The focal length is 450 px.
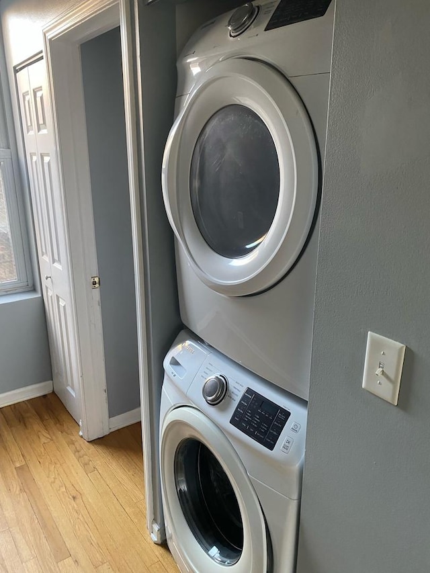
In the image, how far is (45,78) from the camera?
199 centimetres

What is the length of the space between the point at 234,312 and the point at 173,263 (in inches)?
14.7

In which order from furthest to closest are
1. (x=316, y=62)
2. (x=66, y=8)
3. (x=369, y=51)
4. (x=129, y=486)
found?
(x=129, y=486)
(x=66, y=8)
(x=316, y=62)
(x=369, y=51)

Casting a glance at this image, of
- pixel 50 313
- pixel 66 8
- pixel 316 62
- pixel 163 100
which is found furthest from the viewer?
pixel 50 313

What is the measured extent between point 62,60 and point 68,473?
6.20 ft

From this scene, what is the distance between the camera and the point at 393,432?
0.79 metres

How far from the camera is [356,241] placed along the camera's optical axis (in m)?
0.79

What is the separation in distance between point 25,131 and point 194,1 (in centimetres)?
141

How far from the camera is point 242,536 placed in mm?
1369

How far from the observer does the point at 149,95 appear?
52.2 inches

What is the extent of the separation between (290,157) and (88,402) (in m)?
1.86

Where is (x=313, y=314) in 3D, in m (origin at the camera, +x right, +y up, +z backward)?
(0.21, -0.06, -0.96)

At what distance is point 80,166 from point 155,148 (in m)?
0.80

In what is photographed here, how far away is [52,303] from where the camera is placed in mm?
2496

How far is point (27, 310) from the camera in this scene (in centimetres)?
262

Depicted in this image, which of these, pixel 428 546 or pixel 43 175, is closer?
pixel 428 546

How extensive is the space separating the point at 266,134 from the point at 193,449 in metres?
1.04

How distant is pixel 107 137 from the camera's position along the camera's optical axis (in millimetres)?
2102

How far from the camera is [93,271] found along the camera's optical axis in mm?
2186

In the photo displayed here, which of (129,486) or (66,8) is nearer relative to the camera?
(66,8)

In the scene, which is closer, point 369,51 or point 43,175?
point 369,51

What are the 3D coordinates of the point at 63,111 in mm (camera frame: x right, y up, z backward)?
(-659, 760, -1953)

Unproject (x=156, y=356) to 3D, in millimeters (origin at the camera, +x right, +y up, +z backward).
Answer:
(-204, -243, -1559)
